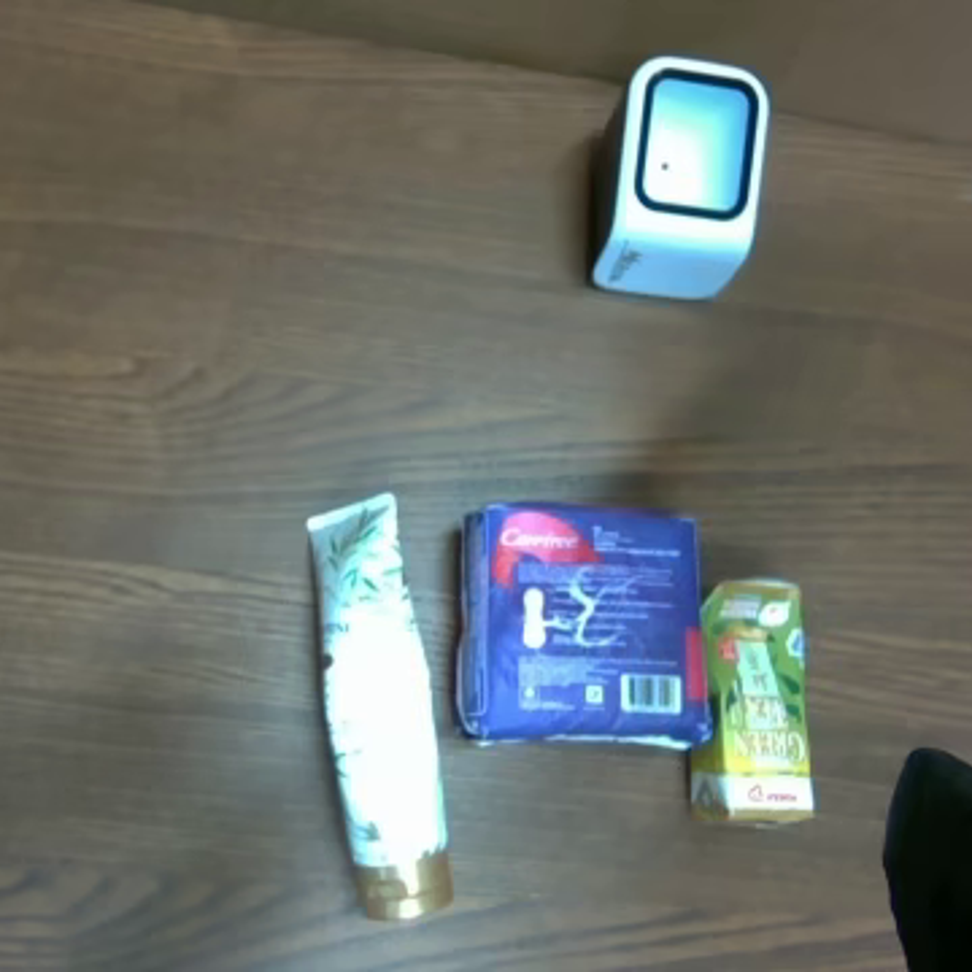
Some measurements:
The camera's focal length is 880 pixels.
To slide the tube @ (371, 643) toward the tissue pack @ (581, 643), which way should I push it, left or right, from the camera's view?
Right

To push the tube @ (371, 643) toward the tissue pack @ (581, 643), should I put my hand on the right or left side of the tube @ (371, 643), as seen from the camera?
Left

